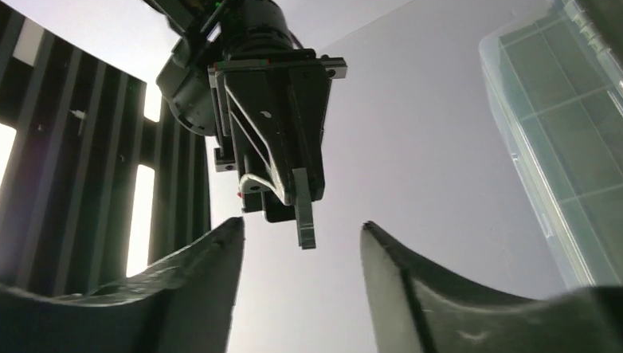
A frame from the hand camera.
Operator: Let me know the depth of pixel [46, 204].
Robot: 278.7 cm
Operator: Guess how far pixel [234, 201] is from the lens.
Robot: 97.0 cm
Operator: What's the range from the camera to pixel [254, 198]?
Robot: 29.5 cm
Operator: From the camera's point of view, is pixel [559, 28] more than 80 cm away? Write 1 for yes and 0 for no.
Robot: 0
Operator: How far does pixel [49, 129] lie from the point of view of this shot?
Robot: 295.2 cm
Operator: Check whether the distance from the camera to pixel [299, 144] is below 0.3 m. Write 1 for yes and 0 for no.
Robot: 1
